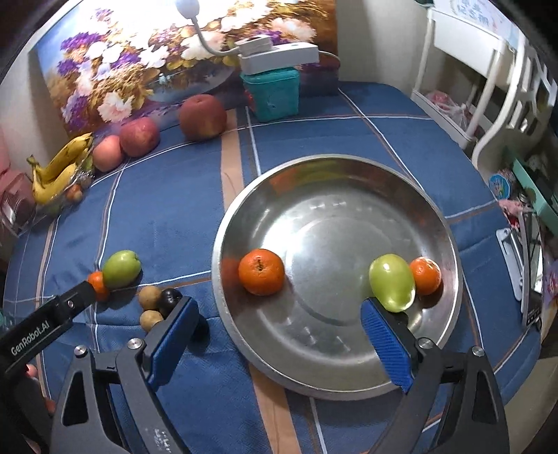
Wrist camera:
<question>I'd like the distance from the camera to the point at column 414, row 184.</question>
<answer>193mm</answer>
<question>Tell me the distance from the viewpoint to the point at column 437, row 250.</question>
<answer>175mm</answer>
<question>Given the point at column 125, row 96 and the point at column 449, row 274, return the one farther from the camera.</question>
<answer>The point at column 125, row 96</answer>
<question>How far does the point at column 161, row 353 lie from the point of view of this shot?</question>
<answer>66mm</answer>
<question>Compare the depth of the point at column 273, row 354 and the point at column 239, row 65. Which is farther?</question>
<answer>The point at column 239, row 65</answer>
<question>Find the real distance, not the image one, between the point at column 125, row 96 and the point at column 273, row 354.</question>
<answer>468mm</answer>
